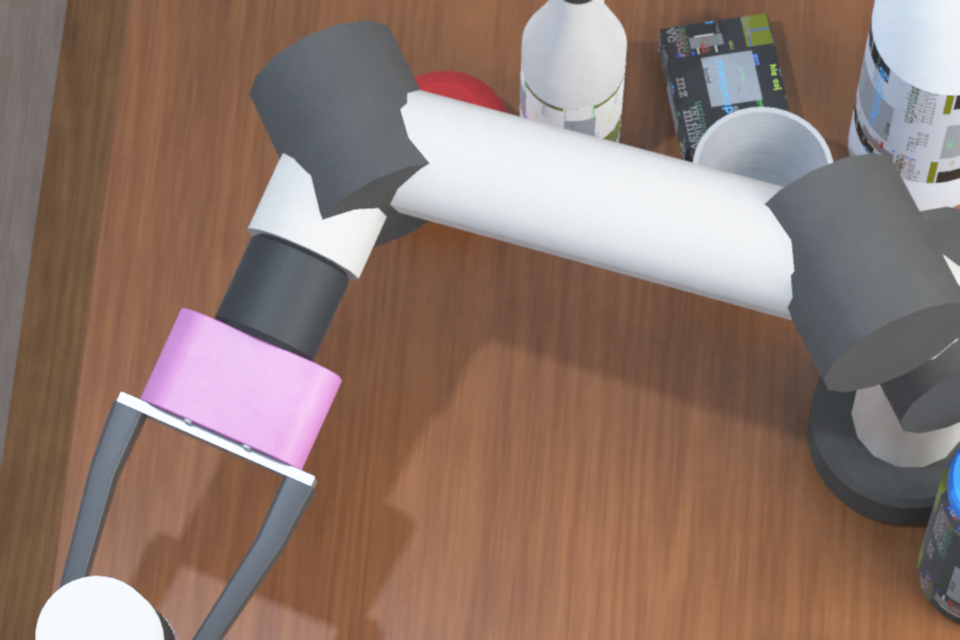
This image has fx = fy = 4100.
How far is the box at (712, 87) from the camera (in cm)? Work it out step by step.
Actual span ≈ 6.8 cm
Edges: (669, 97), (780, 73)
Span in the image = √((780 − 669)² + (97 − 73)²) = 114 px
Depth = focal length × actual span / span in the image = 4100 × 6.8 / 114 = 244.6 cm
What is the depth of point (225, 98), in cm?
248.4
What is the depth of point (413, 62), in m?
2.494
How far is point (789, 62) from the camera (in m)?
2.496
